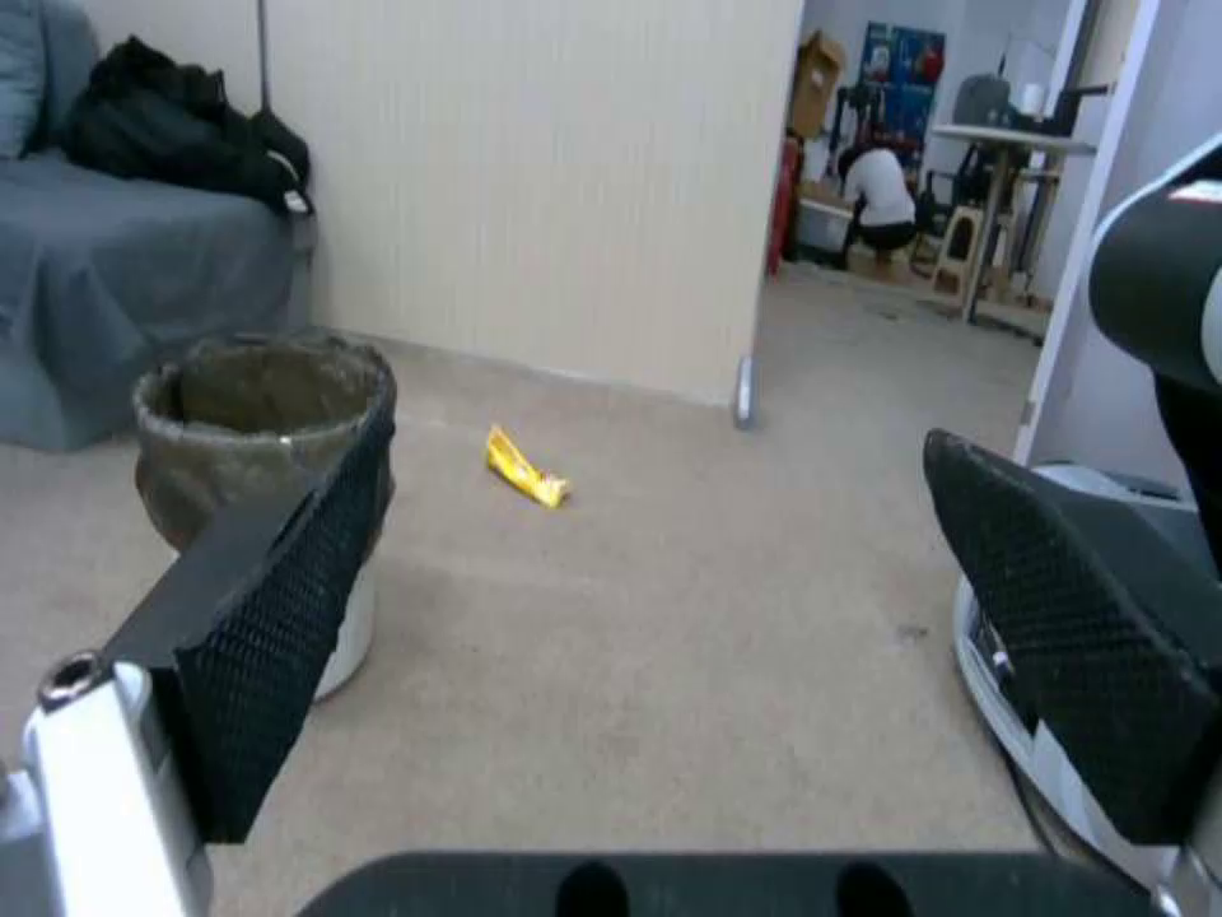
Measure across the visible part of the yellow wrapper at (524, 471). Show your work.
Physical span ≈ 18.0 cm
Edges: (487, 441), (561, 500)
Span in the image = √((561 - 487)² + (500 - 441)²) = 95 px
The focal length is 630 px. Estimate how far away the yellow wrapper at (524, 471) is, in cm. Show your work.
Depth = focal length × physical span / span in the image = 630 × 18.0 / 95 = 119.4 cm
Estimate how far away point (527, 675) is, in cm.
78.5
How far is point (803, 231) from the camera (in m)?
4.302
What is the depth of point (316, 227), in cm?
165.7
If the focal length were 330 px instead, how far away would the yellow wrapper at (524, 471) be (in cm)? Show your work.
Depth = focal length × physical span / span in the image = 330 × 18.0 / 95 = 62.5 cm
